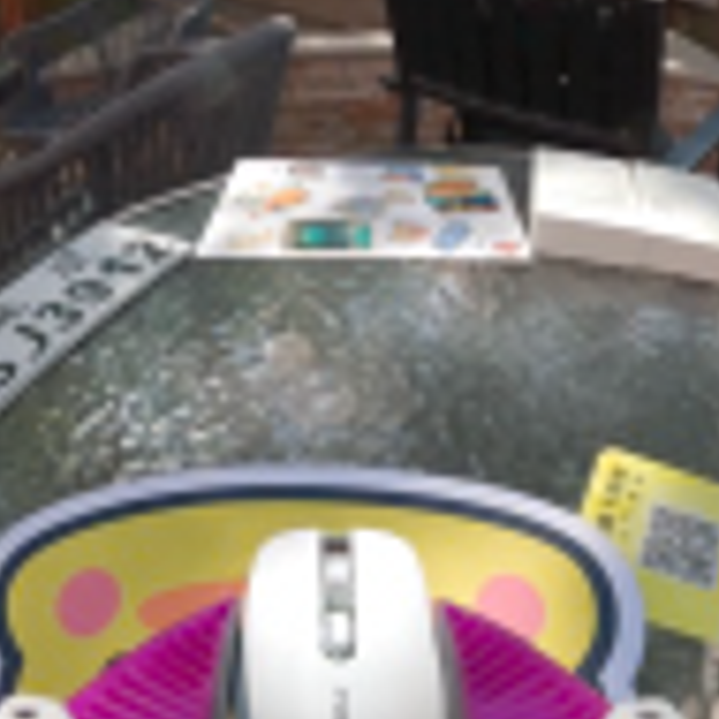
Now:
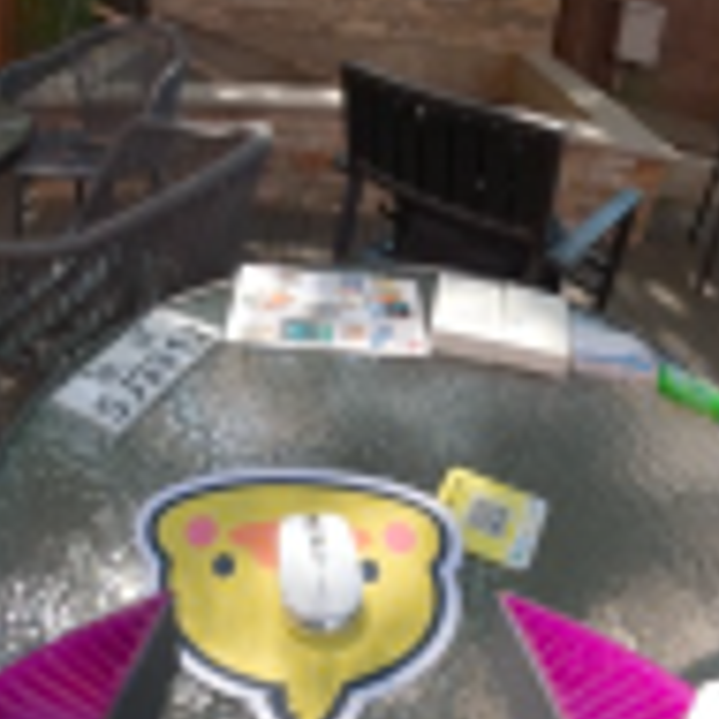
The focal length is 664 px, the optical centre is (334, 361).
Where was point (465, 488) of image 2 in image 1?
[630, 487]
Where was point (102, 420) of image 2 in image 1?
out of view
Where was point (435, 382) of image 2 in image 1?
[546, 300]
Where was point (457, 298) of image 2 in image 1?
[566, 179]
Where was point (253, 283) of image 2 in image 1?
[251, 179]
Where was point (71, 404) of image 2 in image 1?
out of view
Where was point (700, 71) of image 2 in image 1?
out of view
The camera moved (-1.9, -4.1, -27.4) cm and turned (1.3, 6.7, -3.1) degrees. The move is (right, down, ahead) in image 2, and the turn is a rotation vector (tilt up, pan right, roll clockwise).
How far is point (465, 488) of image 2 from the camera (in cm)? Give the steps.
In image 1: (630, 487)
Lens distortion: too large to triangulate
Estimated depth ≈ 54.1 cm
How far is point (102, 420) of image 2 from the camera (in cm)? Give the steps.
In image 1: out of view, so can't triangulate
Estimated depth ≈ 56.2 cm
